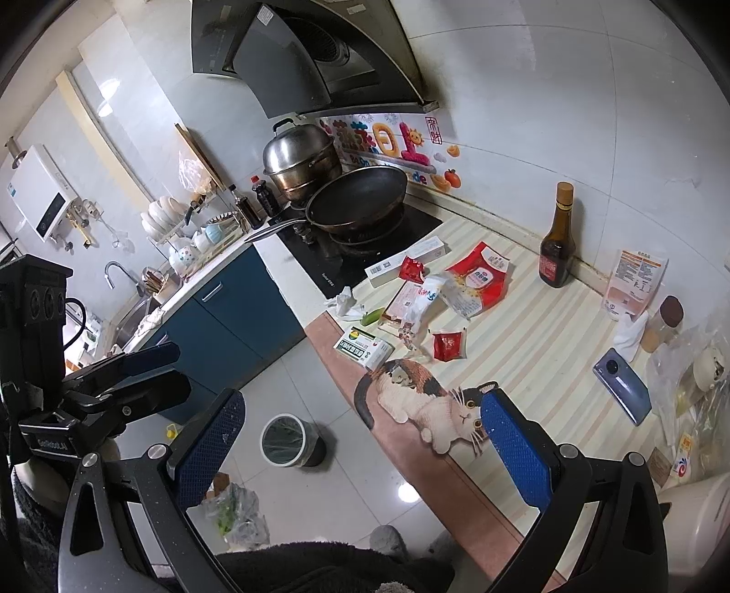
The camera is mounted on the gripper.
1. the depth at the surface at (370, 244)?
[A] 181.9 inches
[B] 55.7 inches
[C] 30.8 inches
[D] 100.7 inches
[C] 30.8 inches
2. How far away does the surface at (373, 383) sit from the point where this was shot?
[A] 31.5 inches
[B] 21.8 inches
[B] 21.8 inches
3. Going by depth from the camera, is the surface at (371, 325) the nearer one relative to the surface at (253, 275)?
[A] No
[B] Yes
[B] Yes
